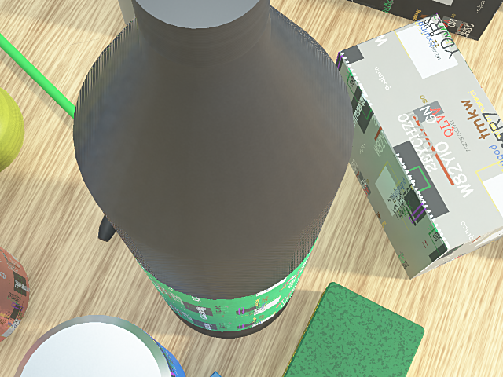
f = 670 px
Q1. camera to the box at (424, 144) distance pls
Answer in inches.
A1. 14.6 inches.

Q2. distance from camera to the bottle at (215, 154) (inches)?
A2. 6.7 inches.

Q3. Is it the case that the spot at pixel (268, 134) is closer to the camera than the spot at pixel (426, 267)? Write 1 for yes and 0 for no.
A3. 1

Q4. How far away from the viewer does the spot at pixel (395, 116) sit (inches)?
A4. 14.8 inches.

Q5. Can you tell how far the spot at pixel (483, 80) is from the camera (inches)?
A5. 18.8 inches.

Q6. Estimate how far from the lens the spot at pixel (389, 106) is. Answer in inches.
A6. 14.9 inches.

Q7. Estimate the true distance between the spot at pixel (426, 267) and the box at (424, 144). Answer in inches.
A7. 2.9 inches.

